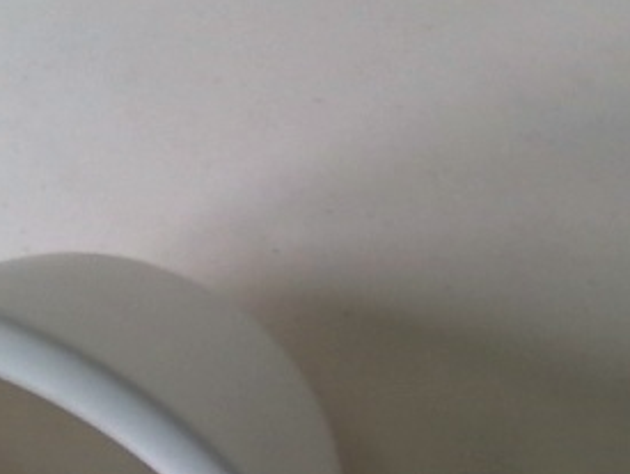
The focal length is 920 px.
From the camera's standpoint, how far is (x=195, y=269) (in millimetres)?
171

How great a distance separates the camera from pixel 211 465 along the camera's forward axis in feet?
0.214

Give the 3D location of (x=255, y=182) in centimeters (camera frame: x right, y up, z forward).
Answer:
(-1.1, 1.0, 17.1)

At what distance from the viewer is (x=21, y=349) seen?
0.210 ft

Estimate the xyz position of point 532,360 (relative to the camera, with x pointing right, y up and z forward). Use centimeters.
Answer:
(3.8, -2.2, 15.9)

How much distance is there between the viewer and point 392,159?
168 millimetres

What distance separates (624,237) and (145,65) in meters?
0.093

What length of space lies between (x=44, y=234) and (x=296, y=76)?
0.057m

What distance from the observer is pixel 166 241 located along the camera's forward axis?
0.172 meters

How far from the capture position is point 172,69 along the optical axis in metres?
0.177

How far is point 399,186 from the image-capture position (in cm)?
16.7

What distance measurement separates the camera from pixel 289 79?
17.3cm

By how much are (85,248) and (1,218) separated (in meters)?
0.019

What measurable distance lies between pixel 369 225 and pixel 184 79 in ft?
0.148

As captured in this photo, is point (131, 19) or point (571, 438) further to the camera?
point (131, 19)

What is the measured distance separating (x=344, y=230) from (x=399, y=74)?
0.029 meters

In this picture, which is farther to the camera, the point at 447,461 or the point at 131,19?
the point at 131,19

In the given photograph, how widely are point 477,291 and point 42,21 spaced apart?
0.099m

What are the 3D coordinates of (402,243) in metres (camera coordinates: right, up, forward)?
(0.015, -0.002, 0.165)

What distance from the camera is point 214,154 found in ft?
0.569
